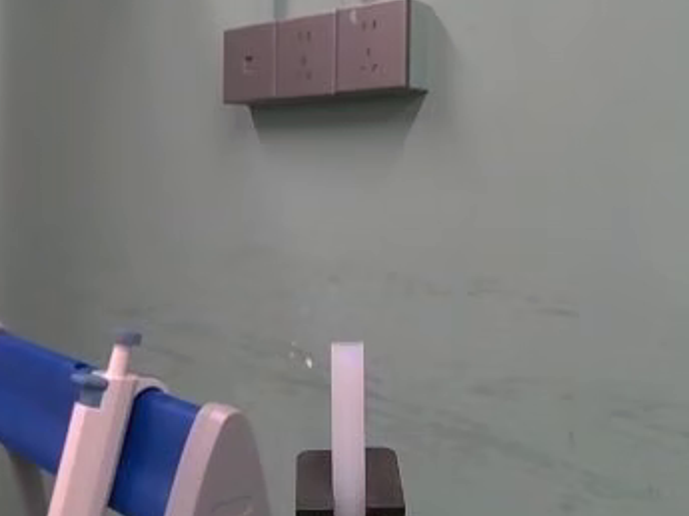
1. Identify the one closer to the camera: pixel (370, 181) or pixel (178, 251). Tell me briefly.
Looks like pixel (370, 181).
2. Say the depth of pixel (128, 495). (Unit: centimeters) Tell me briefly.
44.5 cm or so.
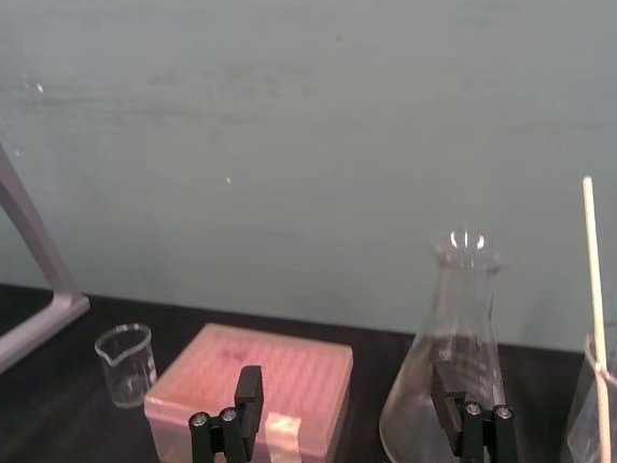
3. Identify the one closer to the camera: pixel (207, 125) or pixel (458, 292). Tell me briefly.
Looks like pixel (458, 292).
4. Say the depth of pixel (13, 309). (Unit: centimeters) Tell me briefly.
44.9 cm or so.
